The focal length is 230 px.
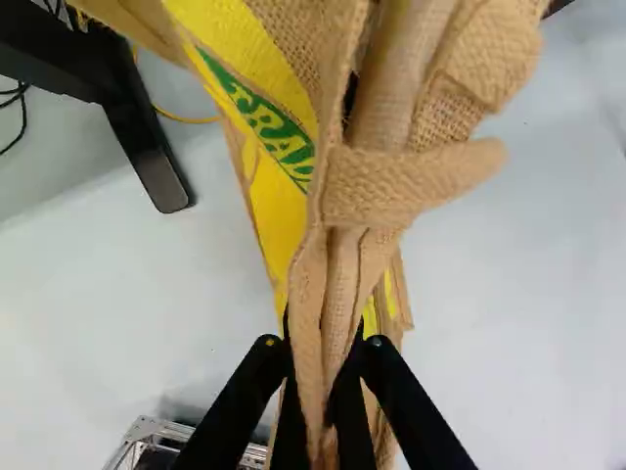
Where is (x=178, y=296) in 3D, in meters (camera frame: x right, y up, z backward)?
(-0.316, -0.116, -0.511)

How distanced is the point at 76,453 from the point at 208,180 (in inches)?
32.83

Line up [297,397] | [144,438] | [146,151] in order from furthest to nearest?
[144,438], [146,151], [297,397]

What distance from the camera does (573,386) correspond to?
24.07 inches

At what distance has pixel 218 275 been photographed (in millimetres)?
505

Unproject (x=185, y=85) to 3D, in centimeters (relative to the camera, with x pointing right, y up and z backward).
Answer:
(-25.5, 29.4, -42.9)

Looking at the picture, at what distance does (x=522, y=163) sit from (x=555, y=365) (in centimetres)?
53.9

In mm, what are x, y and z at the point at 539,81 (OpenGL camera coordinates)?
(436, 324, -450)

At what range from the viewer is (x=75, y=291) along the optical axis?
499mm

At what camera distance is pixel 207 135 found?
1.470ft

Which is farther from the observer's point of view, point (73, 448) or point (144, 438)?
point (73, 448)

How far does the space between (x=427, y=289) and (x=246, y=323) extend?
41.9 cm

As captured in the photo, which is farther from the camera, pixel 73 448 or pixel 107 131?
pixel 73 448

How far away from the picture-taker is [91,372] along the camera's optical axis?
539 mm

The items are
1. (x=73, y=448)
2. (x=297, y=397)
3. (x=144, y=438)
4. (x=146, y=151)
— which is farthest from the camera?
(x=73, y=448)

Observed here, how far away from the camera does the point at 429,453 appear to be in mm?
79

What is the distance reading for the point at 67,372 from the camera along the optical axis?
0.537 m

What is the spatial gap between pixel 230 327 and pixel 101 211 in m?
0.359

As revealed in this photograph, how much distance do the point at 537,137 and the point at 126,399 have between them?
3.641ft

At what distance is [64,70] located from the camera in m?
0.272

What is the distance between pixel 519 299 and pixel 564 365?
26.6cm

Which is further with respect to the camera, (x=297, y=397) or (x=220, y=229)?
(x=220, y=229)

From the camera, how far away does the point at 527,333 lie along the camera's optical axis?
22.32 inches
